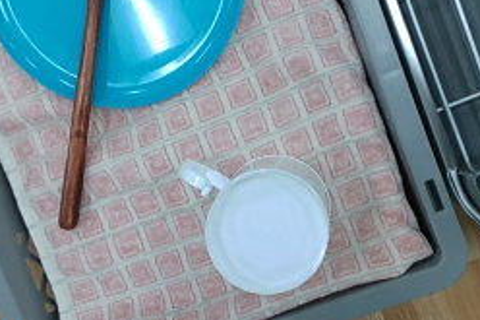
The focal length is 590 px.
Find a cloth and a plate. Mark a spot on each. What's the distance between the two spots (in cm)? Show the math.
Cloth: at (140, 289), depth ~ 40.7 cm
Plate: at (175, 0), depth ~ 37.1 cm
Offset in the image plane ~ 18.9 cm
Depth offset = 40.7 - 37.1 = 3.6 cm
Straight-line distance = sqrt(offset in the image plane**2 + depth offset**2) = sqrt(18.9**2 + 3.6**2) = 19.2 cm
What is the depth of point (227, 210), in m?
0.316
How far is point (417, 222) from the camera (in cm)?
37.5
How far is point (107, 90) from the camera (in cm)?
38.5
